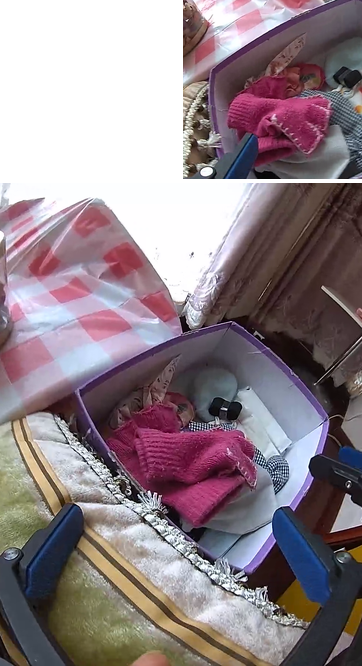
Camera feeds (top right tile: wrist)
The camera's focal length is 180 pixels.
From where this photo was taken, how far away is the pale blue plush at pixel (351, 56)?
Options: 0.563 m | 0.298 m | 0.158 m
0.298 m
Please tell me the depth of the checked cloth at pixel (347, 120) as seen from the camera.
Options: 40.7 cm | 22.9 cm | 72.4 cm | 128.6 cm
22.9 cm
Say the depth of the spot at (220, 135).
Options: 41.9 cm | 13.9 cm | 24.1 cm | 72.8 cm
24.1 cm
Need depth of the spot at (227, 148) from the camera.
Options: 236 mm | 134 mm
236 mm
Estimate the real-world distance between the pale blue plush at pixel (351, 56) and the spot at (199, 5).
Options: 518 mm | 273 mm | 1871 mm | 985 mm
518 mm
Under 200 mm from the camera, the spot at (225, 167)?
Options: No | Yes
Yes
